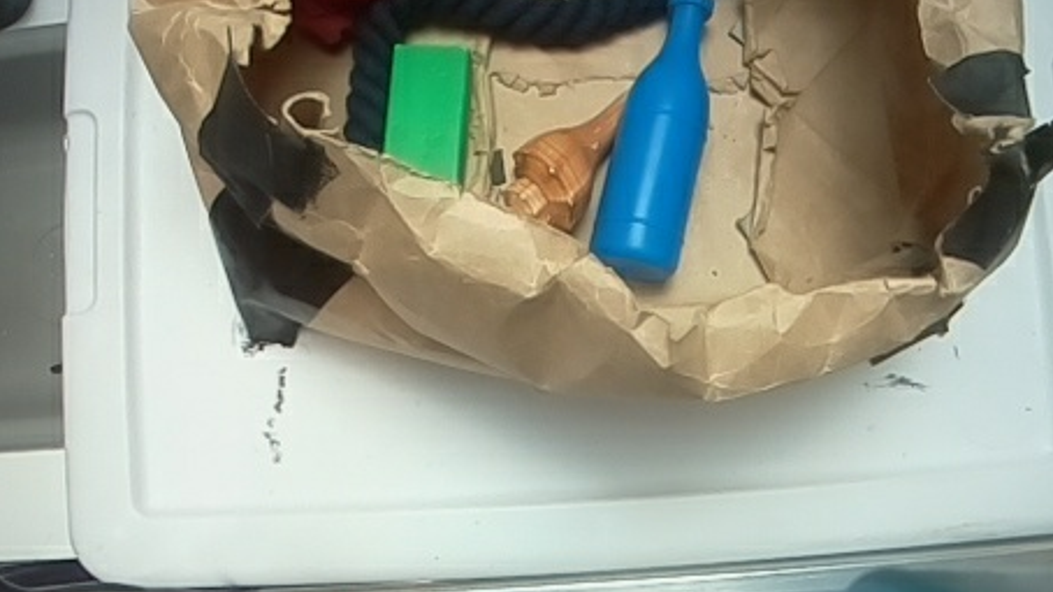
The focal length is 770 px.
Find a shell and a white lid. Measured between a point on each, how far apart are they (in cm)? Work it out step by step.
Shell: at (567, 170), depth: about 27.5 cm
White lid: at (576, 451), depth: about 29.4 cm
Difference in the image plane: about 10.3 cm
Depth difference = 29.4 - 27.5 = 1.9 cm
Total distance = sqrt(difference in the image plane^2 + depth difference^2) = sqrt(10.3^2 + 1.9^2) = 10.5 cm
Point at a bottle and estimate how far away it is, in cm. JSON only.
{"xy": [655, 149], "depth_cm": 27.1}
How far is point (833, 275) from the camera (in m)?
0.29
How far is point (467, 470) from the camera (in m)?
0.29
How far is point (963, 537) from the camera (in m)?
0.29
